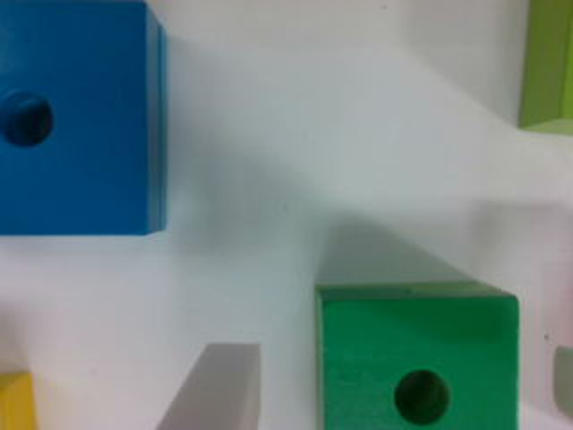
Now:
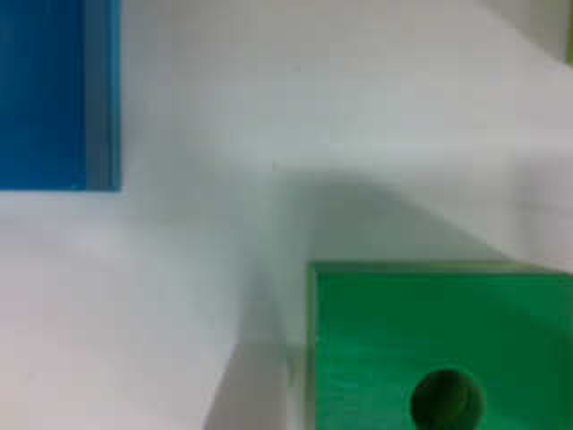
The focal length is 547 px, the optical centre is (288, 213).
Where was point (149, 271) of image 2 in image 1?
[188, 294]
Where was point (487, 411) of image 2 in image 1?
[453, 401]
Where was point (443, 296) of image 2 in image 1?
[418, 315]
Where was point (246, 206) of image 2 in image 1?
[264, 242]
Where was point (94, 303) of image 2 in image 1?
[145, 320]
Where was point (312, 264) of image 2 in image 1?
[317, 289]
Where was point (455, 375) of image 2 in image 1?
[429, 373]
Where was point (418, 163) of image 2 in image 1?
[400, 206]
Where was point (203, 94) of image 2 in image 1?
[230, 154]
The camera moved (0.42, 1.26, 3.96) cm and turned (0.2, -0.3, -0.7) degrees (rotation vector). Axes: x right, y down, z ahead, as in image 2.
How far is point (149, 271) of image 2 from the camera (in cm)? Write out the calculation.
In image 1: (188, 294)
Lens distortion: small
With the camera's turn undone = (188, 294) rotated by (-0.2, 0.3, 0.7) degrees = (190, 295)
Disparity in x = 190 − 149 = 41 px
Pixels from centre = 190 − 288 = -98 px
Depth = (focal length × move right − pixels from centre × move ahead) / disparity = (547 × 0.42 − (-98) × 3.96) / 41 = (229.74 − (-388.08)) / 41 = 617.82 / 41 = 15.1 cm
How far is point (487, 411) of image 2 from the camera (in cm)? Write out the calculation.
In image 1: (453, 401)
Lens distortion: small
With the camera's turn undone = (453, 401) rotated by (-0.2, 0.3, 0.7) degrees = (454, 405)
Disparity in x = 454 − 487 = -33 px
Pixels from centre = 454 − 288 = 166 px
Depth = (focal length × move right − pixels from centre × move ahead) / disparity = (547 × 0.42 − 166 × 3.96) / (-33) = (229.74 − 657.36) / (-33) = -427.62 / (-33) = 13.0 cm
